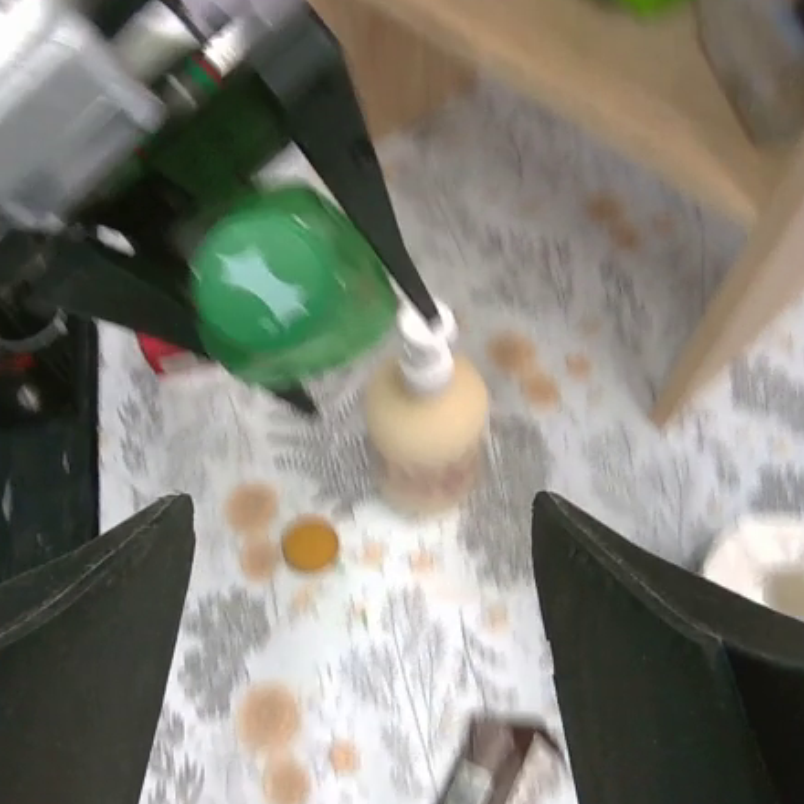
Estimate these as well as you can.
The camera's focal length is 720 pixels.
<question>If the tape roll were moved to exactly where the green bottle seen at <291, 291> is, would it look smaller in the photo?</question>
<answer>no</answer>
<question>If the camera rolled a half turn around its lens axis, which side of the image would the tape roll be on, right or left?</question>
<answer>left</answer>
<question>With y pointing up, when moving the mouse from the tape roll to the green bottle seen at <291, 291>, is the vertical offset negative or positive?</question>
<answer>positive</answer>
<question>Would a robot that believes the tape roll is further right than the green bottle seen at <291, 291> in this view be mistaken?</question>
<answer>no</answer>
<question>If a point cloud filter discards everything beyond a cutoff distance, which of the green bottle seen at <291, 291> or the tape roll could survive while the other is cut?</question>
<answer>the green bottle</answer>
